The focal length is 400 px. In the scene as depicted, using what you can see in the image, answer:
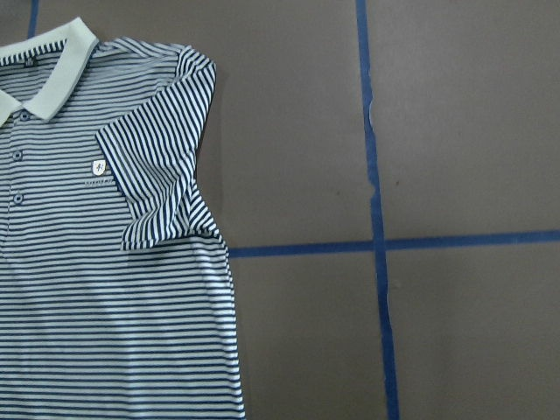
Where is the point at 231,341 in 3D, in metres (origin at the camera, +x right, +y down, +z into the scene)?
(-0.045, 0.120, 0.366)

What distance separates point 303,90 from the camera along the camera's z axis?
0.414m

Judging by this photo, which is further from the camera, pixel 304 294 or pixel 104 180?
pixel 104 180

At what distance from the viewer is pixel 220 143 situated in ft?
1.374

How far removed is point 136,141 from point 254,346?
24.6 centimetres

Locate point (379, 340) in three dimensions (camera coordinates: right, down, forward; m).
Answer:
(0.084, 0.113, 0.347)

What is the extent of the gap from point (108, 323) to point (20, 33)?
38.5cm

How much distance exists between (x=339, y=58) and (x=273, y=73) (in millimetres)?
70

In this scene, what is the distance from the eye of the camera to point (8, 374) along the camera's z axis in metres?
0.400

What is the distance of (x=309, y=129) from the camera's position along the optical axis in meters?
0.402

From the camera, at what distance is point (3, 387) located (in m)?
0.399

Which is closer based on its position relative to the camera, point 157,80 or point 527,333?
point 527,333

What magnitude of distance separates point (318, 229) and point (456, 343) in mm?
150

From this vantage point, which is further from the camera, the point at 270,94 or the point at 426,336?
the point at 270,94

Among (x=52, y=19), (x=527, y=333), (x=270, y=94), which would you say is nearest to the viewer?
(x=527, y=333)

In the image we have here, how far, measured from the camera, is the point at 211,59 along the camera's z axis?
1.457 ft

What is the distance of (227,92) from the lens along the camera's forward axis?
0.431 meters

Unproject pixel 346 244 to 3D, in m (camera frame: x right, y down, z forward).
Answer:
(0.060, 0.033, 0.370)

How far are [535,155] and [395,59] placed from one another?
0.514ft

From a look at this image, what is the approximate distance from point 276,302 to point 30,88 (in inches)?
15.41

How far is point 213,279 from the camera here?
38.1cm

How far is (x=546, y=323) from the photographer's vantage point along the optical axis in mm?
326

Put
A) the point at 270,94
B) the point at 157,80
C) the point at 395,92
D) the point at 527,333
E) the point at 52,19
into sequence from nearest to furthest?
the point at 527,333, the point at 395,92, the point at 270,94, the point at 157,80, the point at 52,19
